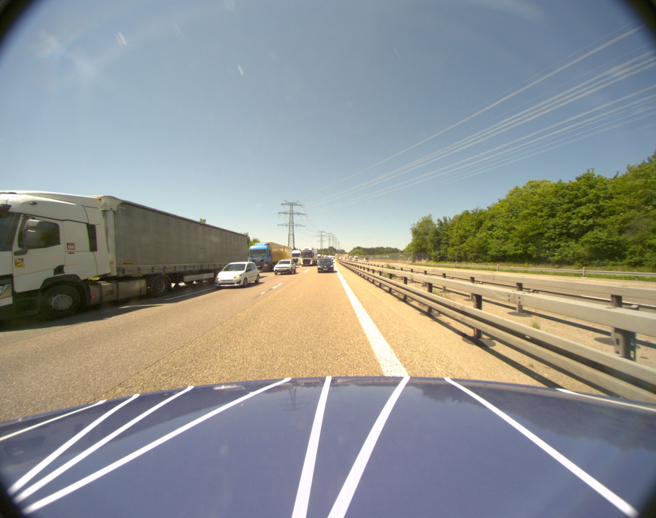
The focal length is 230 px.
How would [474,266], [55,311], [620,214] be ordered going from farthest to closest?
[474,266]
[620,214]
[55,311]

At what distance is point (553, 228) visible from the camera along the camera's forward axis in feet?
103

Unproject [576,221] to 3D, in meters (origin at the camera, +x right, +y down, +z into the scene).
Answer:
(30.51, -4.87, 28.43)

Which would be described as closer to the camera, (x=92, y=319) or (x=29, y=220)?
(x=29, y=220)

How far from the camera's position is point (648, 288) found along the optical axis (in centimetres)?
1448

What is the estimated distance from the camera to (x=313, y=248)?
50440mm

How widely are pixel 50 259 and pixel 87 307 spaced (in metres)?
1.82

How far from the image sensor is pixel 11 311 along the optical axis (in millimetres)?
5582

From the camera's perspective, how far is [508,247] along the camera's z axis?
1484 inches

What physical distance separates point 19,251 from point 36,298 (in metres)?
1.30

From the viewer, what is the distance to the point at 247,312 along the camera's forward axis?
754cm

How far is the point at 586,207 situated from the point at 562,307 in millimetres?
36110

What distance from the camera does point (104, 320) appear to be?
22.6ft

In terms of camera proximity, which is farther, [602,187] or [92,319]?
[602,187]

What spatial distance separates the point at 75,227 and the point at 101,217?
979 mm

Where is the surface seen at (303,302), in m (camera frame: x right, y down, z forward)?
(-1.01, 1.58, 8.90)

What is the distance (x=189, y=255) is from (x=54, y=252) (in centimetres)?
608

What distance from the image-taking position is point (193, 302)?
31.4 feet

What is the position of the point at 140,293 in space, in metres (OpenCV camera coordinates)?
(-7.72, 1.28, 9.42)

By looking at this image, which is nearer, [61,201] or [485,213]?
[61,201]

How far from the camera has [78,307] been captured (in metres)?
7.29

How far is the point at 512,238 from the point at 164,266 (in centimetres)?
4652

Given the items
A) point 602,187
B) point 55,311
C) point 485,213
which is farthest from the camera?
point 485,213
